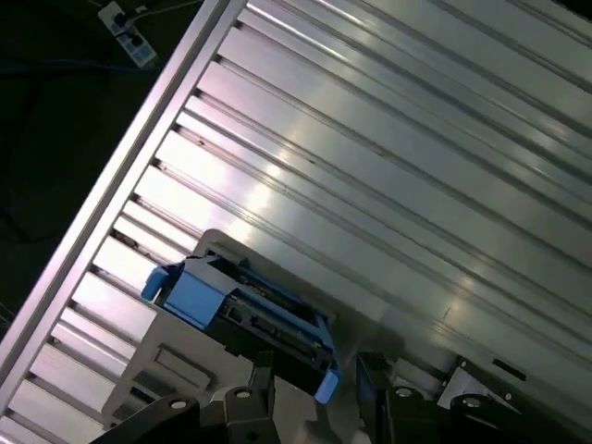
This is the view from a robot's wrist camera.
Prompt: Kindly provide the distance between the point at <499, 289> and the disk at <252, 320>. [millimetres]
Response: ~272 mm.

Prompt: Next: the point at <422, 228> or the disk at <252, 320>, which is closer to the camera?
Response: The disk at <252, 320>.

Prompt: Find the distance between the point at <500, 112> and the camera. [millimetres]
Response: ~360 mm.

Prompt: What's the depth of the point at <374, 96> in this frame in millimetres?
Response: ~362 mm.

Prompt: camera to the point at <363, 89> distance pls
[millimetres]
Response: ~362 mm.

Prompt: Camera-to-point at <240, 302> range in millimetres?
Response: ~206 mm.

Prompt: Distance of the point at <499, 112> from the lens in millimetres?
Response: ~360 mm.

